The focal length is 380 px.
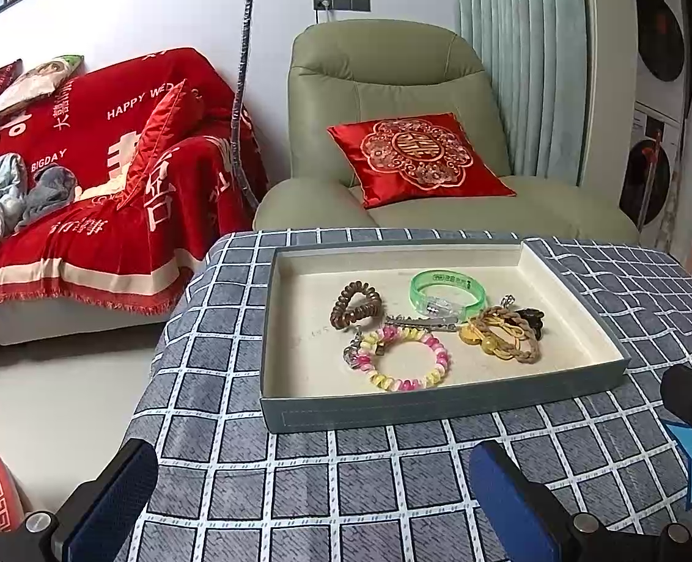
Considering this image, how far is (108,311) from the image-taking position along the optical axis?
91.4cm

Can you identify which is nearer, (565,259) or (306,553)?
(306,553)

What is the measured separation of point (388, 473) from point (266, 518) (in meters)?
0.077

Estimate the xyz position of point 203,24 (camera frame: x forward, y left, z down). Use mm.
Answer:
(1301, 580, -1166)

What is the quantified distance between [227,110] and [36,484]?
1.434 m

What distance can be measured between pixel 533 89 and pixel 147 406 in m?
1.424

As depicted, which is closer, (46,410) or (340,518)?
(340,518)

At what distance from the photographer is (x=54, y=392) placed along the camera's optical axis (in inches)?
36.00

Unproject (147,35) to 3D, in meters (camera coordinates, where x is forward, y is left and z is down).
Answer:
(1.260, 0.839, -1.153)

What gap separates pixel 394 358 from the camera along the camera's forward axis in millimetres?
287

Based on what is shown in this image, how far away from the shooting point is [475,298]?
360 mm

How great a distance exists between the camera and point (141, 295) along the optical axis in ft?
2.830

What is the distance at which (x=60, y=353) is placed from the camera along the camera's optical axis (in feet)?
3.487

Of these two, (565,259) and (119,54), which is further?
(119,54)

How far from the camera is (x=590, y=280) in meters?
0.408

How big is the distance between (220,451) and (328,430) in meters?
0.073

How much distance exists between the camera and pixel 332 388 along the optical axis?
0.856ft

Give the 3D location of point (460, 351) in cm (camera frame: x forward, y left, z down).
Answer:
(29.3, -9.4, 5.5)

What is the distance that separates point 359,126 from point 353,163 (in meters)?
0.136

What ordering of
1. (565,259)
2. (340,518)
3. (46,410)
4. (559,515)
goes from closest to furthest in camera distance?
(559,515) < (340,518) < (565,259) < (46,410)

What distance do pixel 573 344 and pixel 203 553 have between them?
338 millimetres

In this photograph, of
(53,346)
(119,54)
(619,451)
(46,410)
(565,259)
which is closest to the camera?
(619,451)

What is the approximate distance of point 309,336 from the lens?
12.26 inches
